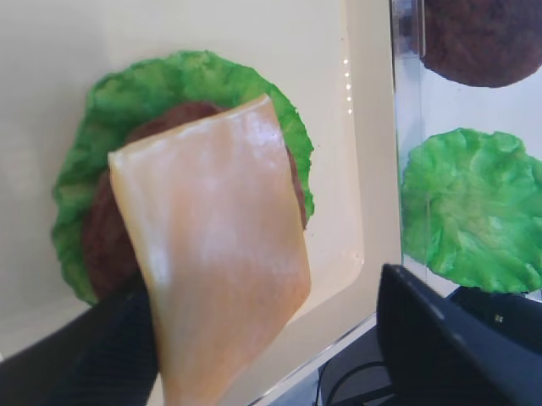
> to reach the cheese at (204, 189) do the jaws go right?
No.
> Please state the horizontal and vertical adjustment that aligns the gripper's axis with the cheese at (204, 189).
Left 0.021 m, up 0.023 m.
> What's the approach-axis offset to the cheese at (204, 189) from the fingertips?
0.013 m.
